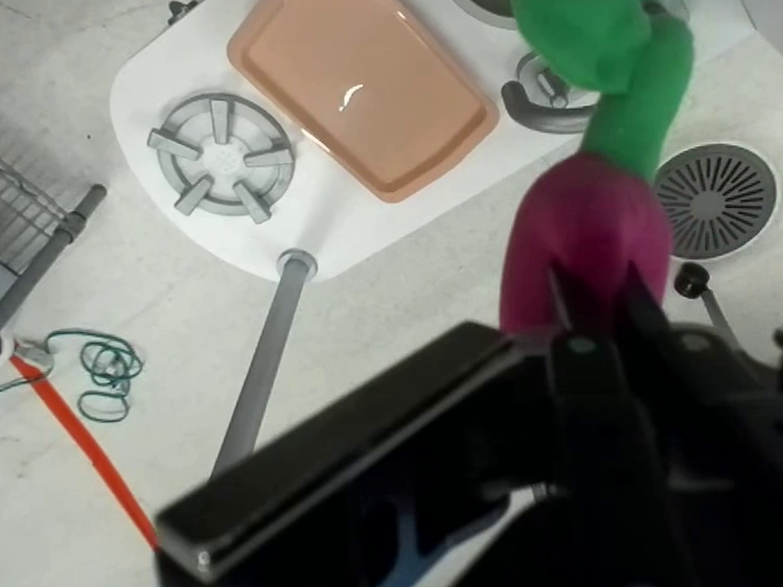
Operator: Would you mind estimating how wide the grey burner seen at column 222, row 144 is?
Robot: 13.5 cm
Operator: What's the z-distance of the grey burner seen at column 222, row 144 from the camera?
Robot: 74.6 cm
